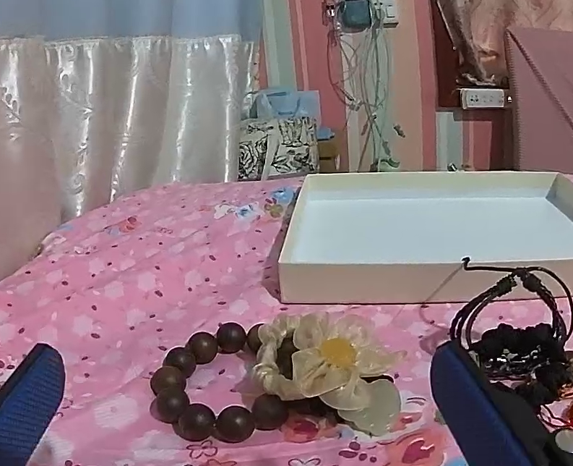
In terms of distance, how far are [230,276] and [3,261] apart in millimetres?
264

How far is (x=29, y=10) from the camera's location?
353 millimetres

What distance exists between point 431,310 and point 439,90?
1164mm

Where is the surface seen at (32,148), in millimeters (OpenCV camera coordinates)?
(-271, -91, 420)

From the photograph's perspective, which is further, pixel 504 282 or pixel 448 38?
pixel 448 38

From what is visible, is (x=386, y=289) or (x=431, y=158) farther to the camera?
(x=431, y=158)

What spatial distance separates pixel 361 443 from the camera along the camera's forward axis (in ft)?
0.666

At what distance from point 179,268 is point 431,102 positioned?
3.859 ft

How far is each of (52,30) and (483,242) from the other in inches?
21.09

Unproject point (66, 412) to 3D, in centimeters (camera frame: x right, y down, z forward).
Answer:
(-12.4, 10.4, 22.0)

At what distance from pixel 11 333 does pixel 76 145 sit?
0.348 meters

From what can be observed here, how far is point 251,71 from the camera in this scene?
4.428 ft

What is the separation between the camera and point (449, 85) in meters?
1.282

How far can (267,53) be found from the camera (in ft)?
4.375

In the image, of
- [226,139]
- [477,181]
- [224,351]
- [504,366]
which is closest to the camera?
[504,366]

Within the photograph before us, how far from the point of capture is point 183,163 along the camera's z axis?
0.824m

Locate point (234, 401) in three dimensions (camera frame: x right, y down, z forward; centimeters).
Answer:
(-2.8, 9.5, 23.7)

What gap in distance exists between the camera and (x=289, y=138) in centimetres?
100.4

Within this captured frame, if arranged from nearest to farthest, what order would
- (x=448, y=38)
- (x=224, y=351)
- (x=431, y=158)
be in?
(x=224, y=351)
(x=448, y=38)
(x=431, y=158)

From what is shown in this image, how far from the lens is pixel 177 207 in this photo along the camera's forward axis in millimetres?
550

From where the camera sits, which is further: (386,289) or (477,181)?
(477,181)

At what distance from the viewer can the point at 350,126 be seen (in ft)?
4.522

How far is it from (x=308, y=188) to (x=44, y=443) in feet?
1.352
